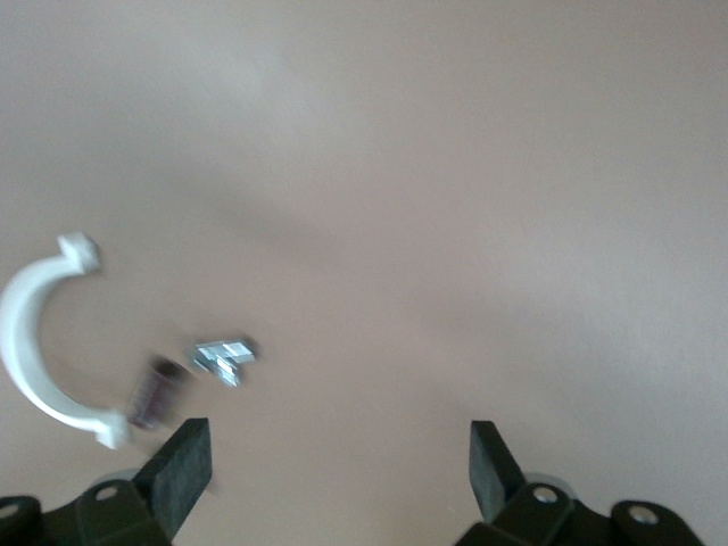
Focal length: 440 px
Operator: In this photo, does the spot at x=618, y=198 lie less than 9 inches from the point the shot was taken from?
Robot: No.
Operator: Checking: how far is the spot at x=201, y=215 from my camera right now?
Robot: 15.6 inches.
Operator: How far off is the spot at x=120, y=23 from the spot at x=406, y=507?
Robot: 20.1 inches.
